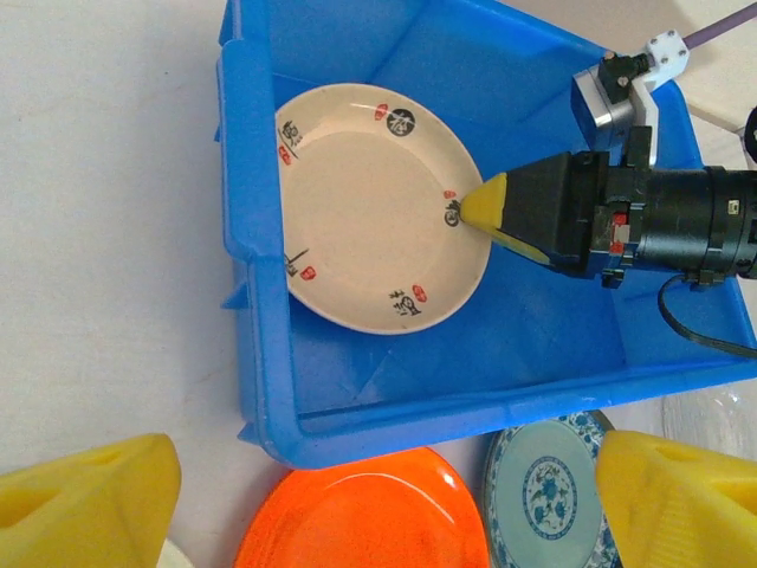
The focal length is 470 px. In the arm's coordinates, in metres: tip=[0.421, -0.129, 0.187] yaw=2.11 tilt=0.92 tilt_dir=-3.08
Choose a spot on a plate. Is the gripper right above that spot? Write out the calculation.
Plate: at (373, 225)
Where the gripper would land: (276, 453)
Offset right in the image ≈ 0.073 m
Offset up in the image ≈ 0.128 m
Image right, in the arm's axes = (cos(yaw), sin(yaw)) = (cos(2.11), sin(2.11)) = (-0.513, 0.858)
Image up, in the arm's axes = (-sin(yaw), cos(yaw)) = (-0.858, -0.513)
Move = offset right × image right + offset up × image up = 0.073 × (-0.513, 0.858) + 0.128 × (-0.858, -0.513) = (-0.147, -0.003) m
New position = tip + move = (0.421, -0.129) + (-0.147, -0.003) = (0.274, -0.132) m
Distance to move = √((-0.147)² + (-0.003)²) = 0.147 m
Lined up (within 0.02 m)? 0.147 ≥ 0.02, so no
